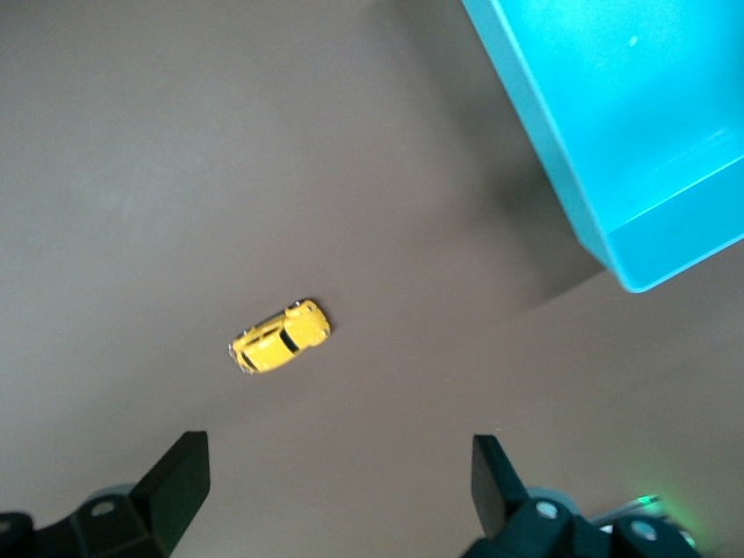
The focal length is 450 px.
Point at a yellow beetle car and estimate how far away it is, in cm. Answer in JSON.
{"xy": [267, 345], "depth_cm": 46.2}
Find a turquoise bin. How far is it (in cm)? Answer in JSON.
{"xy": [626, 87], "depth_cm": 40.9}
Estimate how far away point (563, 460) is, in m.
0.564
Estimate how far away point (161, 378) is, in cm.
50.9
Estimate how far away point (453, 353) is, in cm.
50.5
